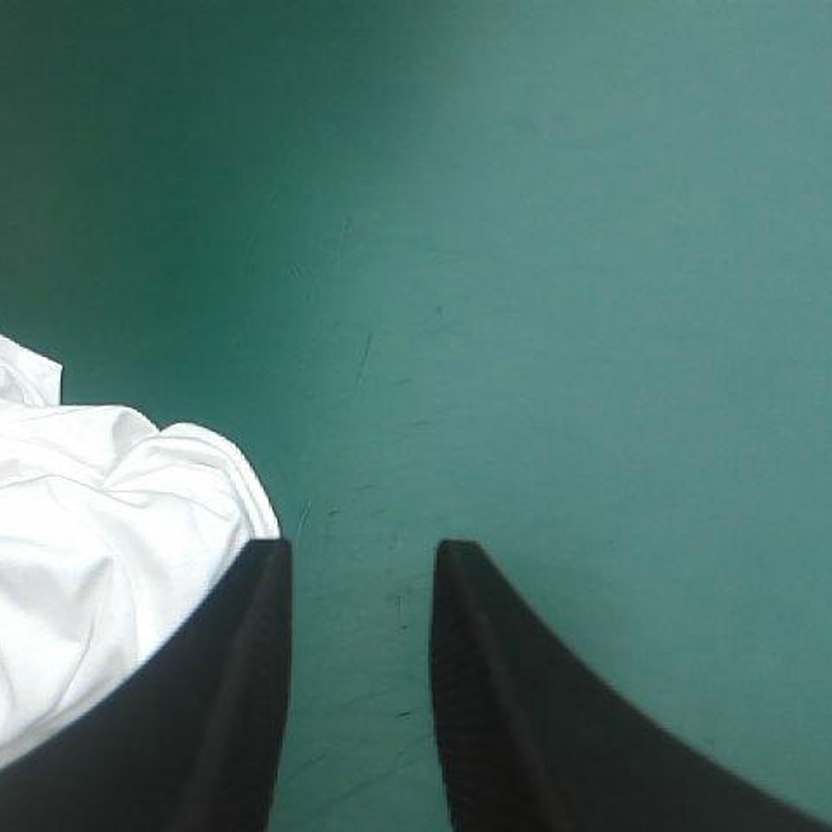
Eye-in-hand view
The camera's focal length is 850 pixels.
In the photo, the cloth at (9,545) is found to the left of the gripper.
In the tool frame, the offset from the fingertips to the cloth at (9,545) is 16.0 cm to the left, 14.1 cm down and 24.2 cm forward.
